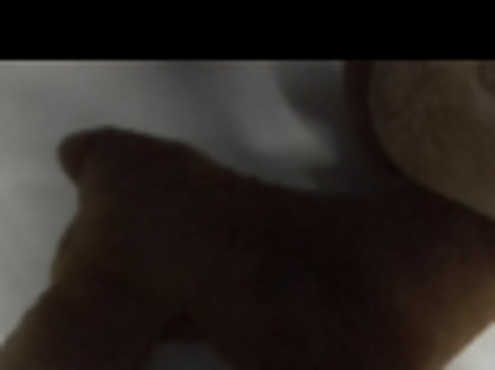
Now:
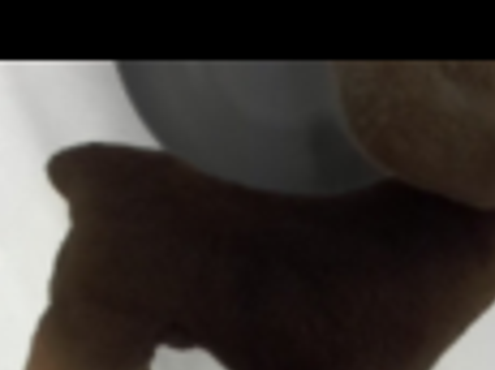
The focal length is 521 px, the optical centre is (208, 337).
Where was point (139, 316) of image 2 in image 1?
moved
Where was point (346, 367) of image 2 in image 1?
moved
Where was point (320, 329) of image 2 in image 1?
moved
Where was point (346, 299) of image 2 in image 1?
moved
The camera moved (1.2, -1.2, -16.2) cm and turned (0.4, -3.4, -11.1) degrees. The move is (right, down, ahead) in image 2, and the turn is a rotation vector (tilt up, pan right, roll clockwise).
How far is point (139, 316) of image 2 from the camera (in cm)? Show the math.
Same point in image 1: it moved, so can't triangulate
Depth ≈ 12.9 cm
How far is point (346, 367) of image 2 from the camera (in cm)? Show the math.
Same point in image 1: it moved, so can't triangulate
Depth ≈ 12.5 cm
